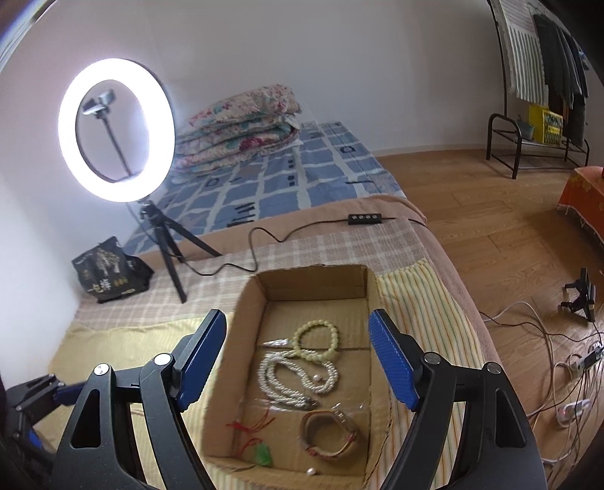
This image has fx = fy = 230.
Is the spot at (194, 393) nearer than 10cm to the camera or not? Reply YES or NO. YES
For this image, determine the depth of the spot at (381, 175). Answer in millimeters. Depth: 622mm.
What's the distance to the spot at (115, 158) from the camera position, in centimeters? The camera is 28cm from the spot at (115, 158).
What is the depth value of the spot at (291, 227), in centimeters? Looks like 50cm.
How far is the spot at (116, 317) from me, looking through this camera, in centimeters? Roughly 41cm.
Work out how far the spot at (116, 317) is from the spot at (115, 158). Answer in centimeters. Roughly 37cm.
